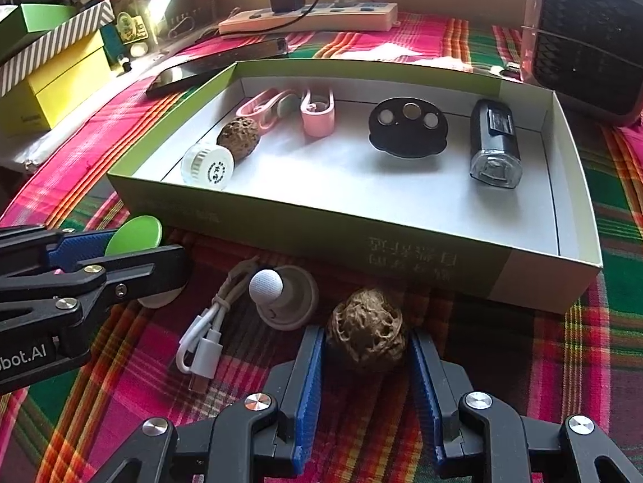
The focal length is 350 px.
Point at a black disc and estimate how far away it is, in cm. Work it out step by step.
Position in the image: (408, 128)
Endpoints: (368, 128), (448, 128)
Size in pixels = 448 − 368 = 80 px
Real size ≈ 4.6 cm
Distance from the camera = focal length × real size / size in pixels = 350 × 4.6 / 80 = 20.1 cm
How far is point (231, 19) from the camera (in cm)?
40.9
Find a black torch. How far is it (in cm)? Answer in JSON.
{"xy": [495, 142], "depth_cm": 17.0}
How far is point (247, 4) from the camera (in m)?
0.516
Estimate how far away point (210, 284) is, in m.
0.149
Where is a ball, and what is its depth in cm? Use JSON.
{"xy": [266, 287], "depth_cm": 11.3}
